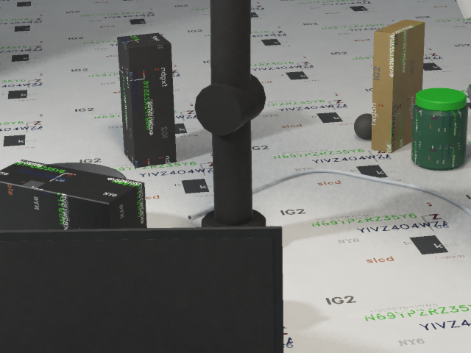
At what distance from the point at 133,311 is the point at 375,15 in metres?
1.75

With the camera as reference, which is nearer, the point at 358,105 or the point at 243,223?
the point at 243,223

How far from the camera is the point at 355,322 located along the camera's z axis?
1.25 m

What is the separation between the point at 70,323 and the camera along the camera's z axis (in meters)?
1.02

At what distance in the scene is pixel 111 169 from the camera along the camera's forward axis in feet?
4.75

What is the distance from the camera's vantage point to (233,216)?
55.69 inches

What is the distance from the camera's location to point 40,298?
1.02 metres

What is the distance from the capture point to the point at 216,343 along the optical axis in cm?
101.9

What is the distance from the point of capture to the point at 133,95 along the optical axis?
1.68m

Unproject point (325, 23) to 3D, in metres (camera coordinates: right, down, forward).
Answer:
(0.208, -0.354, 2.576)

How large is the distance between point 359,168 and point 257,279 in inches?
28.03

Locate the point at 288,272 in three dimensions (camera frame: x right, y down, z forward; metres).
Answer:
(0.064, 0.118, 1.370)

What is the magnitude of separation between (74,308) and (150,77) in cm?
71.2

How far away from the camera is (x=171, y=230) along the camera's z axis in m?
1.01

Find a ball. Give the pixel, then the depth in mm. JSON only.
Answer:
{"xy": [363, 126], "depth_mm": 1793}

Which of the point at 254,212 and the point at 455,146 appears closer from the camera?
the point at 254,212

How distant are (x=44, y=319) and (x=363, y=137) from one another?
89.4cm

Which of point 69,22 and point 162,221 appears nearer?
point 162,221
